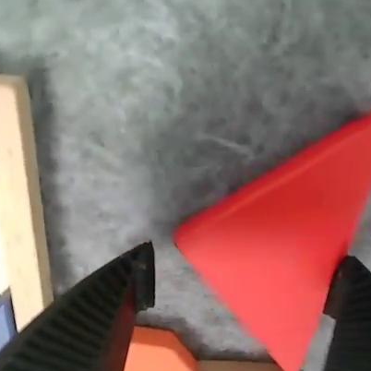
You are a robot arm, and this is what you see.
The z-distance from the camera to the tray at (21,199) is 11 centimeters.
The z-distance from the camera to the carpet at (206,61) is 10 centimeters.
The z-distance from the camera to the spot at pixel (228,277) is 12 centimeters.
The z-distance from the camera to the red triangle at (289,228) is 12 centimeters.
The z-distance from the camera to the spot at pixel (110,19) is 10 centimeters.
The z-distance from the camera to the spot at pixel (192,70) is 10 centimeters.
